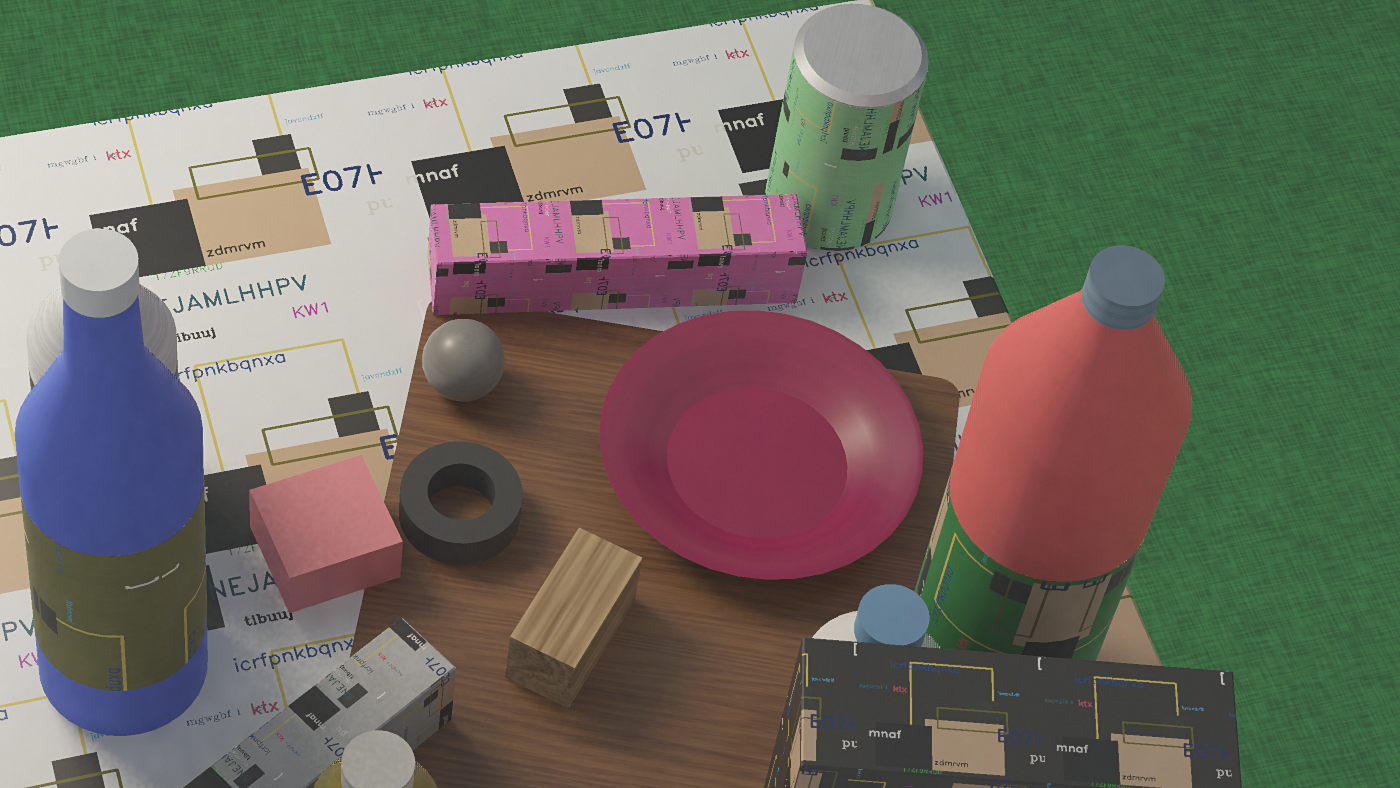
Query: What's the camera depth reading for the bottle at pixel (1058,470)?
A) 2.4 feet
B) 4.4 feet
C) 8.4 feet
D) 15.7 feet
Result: B
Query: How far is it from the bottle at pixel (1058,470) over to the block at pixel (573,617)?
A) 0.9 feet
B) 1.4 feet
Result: A
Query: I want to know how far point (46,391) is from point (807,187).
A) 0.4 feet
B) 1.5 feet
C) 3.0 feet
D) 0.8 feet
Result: B
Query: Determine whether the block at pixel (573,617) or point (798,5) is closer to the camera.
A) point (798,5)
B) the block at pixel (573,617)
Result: B
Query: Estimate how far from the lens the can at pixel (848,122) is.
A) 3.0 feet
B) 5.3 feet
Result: B
